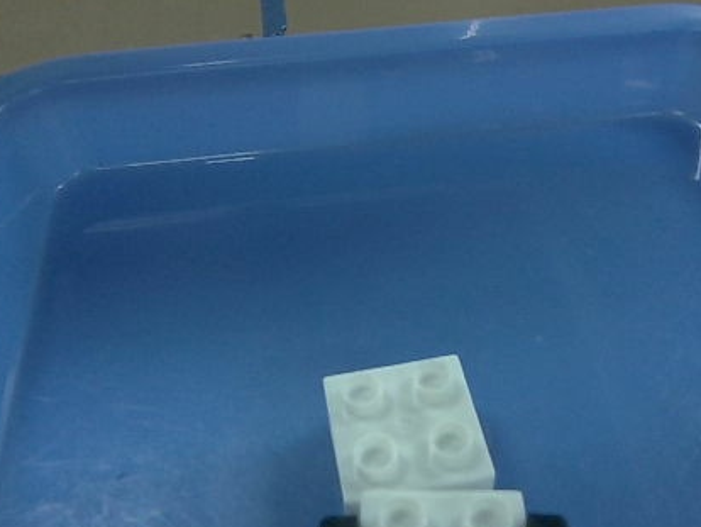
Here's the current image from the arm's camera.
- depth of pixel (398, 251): 235 mm.
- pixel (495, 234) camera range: 238 mm.
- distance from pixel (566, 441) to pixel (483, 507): 50 mm.
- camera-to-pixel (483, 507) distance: 147 mm.
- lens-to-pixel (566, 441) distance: 189 mm.
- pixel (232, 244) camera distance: 240 mm.
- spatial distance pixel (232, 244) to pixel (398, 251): 50 mm.
